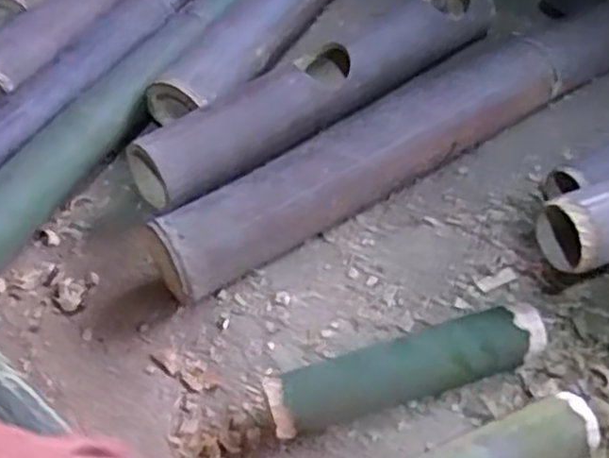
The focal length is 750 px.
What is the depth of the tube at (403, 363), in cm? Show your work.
Endpoints: (271, 412), (543, 325)
Actual size ≈ 22.6 cm
Size in pixels = √((543 − 271)² + (412 − 325)²) = 286 px
Depth = focal length × actual size ÷ size in pixels = 750 × 22.6 ÷ 286 = 59.3 cm
